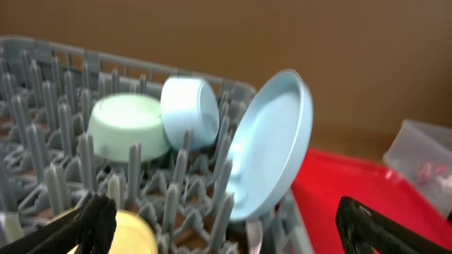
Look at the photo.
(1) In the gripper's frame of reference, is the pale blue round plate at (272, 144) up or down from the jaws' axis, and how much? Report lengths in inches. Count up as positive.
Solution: -2.9
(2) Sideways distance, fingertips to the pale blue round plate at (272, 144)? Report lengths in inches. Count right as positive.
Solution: 2.3
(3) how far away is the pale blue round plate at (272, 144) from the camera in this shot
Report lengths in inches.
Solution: 11.4
